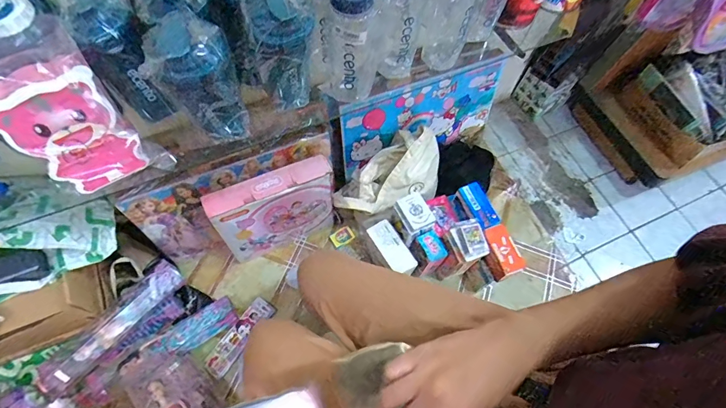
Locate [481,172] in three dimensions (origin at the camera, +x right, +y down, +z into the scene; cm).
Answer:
(36.7, -9.8, 120.9)

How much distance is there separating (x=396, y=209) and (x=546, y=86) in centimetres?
67.8

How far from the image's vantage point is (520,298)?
1.12 meters

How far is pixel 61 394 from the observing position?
2.720 ft

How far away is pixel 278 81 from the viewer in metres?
0.56

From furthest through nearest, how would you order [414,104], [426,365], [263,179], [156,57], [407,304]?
[414,104] > [263,179] > [407,304] > [156,57] > [426,365]

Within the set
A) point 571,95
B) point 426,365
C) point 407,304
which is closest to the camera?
point 426,365

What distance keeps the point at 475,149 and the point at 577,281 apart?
487 mm

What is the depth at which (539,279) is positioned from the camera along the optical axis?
111.6 centimetres

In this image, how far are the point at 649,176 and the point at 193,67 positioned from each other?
130.6 cm

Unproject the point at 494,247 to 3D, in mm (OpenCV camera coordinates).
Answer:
(322, 106, 956)

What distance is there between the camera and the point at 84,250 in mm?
769

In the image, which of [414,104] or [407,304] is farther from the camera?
[414,104]

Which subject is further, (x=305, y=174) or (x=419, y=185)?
(x=419, y=185)

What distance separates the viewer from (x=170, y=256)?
104.1 cm

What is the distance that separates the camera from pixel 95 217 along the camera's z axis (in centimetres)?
79.0

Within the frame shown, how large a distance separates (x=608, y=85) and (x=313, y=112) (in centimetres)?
86.5

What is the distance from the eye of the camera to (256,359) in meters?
0.56

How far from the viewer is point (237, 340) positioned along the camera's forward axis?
100.1cm

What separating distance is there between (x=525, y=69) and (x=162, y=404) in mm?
1295

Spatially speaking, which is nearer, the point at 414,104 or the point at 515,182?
the point at 414,104

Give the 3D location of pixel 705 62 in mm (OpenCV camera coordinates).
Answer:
(899, -371, 1024)

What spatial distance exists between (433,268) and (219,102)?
75.5 centimetres
